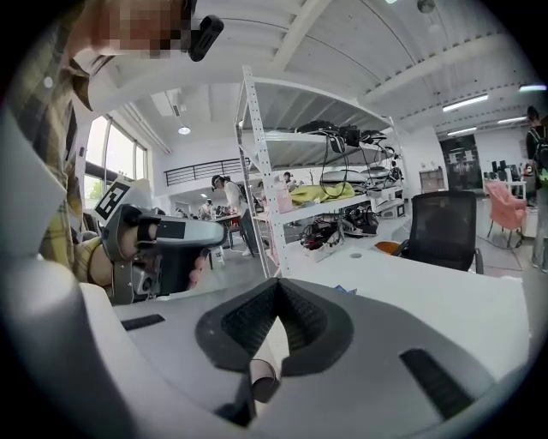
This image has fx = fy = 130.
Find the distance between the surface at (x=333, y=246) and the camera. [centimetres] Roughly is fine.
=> 90cm.
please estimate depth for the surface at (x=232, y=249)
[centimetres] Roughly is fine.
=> 276cm.
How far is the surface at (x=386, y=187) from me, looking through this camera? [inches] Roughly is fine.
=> 44in.
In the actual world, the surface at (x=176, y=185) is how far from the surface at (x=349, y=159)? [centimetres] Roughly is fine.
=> 691cm.
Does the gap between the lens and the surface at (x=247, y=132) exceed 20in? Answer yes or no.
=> Yes.
